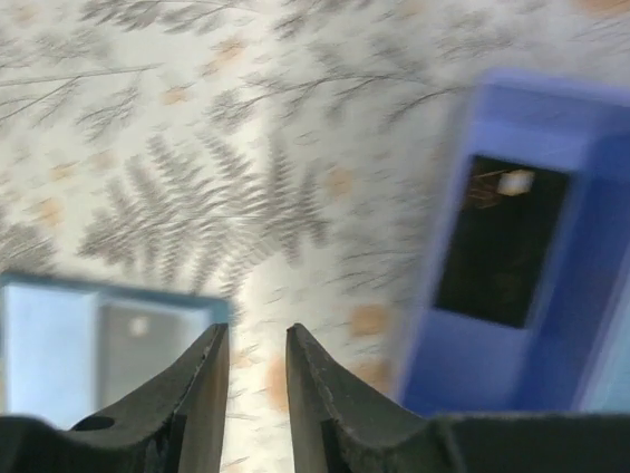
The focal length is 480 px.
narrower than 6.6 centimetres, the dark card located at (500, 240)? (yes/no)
yes
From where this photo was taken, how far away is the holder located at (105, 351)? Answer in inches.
12.2 inches
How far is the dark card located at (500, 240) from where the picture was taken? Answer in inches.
10.0 inches
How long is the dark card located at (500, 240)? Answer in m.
0.084 metres
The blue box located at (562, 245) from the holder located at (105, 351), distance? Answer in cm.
27.1 centimetres
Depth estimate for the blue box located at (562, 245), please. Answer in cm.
24.8 centimetres
